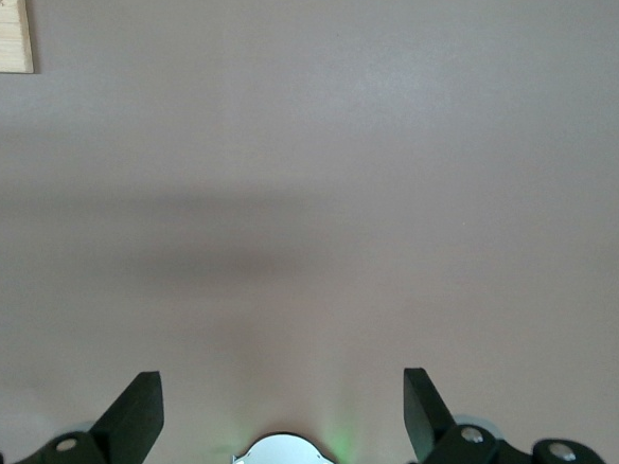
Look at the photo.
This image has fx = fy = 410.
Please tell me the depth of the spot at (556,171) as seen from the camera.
About 60.2 cm from the camera.
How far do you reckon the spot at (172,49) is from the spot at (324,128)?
Straight line: 24.5 cm.
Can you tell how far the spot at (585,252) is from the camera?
Roughly 63.1 cm from the viewpoint.
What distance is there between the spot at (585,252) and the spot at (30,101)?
About 87.3 cm.
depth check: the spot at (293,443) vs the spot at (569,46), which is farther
My answer is the spot at (293,443).
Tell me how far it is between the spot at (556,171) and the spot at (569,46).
~17.3 cm
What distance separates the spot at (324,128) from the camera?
About 59.8 cm.
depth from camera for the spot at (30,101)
Close to 60.1 cm.
